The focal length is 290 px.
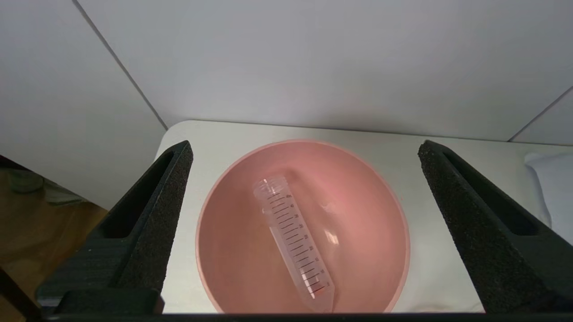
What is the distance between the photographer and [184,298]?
0.844 feet

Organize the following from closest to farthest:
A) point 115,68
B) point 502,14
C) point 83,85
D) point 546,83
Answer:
1. point 502,14
2. point 546,83
3. point 115,68
4. point 83,85

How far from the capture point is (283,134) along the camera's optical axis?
334 mm

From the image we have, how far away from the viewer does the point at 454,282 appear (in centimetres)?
24.9

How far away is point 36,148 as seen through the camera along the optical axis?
49.5cm

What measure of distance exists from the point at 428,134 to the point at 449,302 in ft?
0.556

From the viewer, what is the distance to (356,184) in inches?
9.46

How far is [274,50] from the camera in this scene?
241mm

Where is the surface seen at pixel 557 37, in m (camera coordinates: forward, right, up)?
(0.202, 0.192, 0.085)

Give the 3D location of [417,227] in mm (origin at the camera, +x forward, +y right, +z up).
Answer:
(274, 128, -66)

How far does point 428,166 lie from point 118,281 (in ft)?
0.364

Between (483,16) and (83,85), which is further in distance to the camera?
(83,85)

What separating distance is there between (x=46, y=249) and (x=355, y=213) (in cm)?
127.1

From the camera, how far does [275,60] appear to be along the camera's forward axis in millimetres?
251

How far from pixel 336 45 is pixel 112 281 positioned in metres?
0.219

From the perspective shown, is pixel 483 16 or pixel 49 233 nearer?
pixel 483 16

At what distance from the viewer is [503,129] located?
11.69 inches

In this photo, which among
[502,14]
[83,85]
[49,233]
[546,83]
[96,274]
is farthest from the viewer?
[49,233]

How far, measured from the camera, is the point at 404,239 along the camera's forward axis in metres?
0.197

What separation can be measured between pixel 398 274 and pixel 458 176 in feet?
0.395

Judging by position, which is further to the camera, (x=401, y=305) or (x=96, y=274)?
(x=401, y=305)

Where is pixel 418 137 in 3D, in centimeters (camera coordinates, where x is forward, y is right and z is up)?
(32.2, 15.1, 2.4)

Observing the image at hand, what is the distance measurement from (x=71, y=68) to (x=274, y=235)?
262mm
